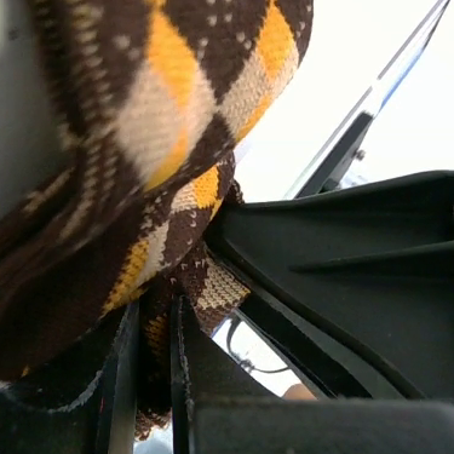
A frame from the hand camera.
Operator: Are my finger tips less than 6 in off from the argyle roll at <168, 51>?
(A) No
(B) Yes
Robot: (B)
